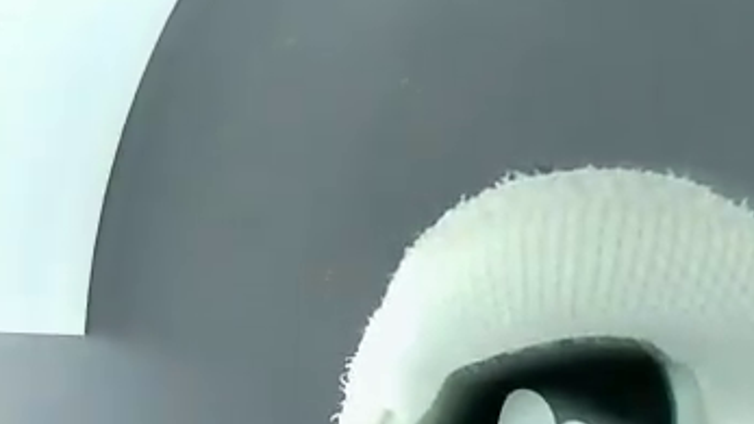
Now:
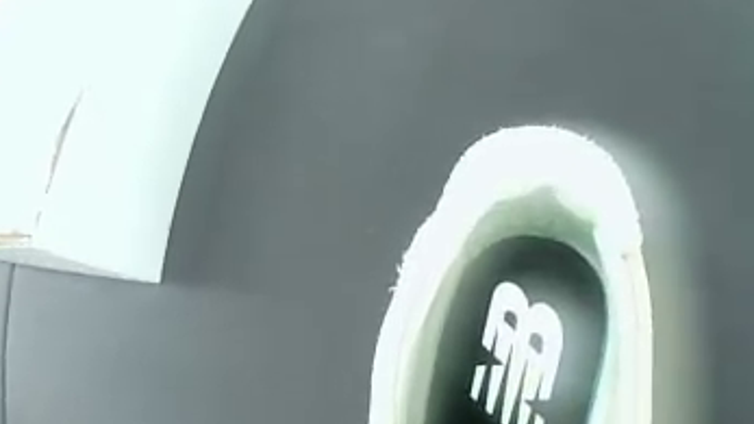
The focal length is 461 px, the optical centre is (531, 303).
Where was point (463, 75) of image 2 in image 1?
[457, 50]
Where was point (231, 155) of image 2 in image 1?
[158, 171]
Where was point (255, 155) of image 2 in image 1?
[184, 170]
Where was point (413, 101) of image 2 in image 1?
[386, 88]
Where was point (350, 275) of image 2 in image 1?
[303, 340]
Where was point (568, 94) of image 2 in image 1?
[604, 78]
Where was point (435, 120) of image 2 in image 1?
[416, 115]
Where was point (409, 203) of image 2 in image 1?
[380, 237]
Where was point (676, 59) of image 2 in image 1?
[742, 37]
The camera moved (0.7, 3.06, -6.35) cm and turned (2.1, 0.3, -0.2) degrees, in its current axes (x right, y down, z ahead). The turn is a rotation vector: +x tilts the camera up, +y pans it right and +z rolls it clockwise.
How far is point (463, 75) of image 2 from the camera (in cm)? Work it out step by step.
Match in image 1: (457, 50)
Lens distortion: too large to triangulate
Estimated depth ~ 21.7 cm
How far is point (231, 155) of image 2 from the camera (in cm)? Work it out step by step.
Match in image 1: (158, 171)
Lens distortion: too large to triangulate
Estimated depth ~ 20.6 cm
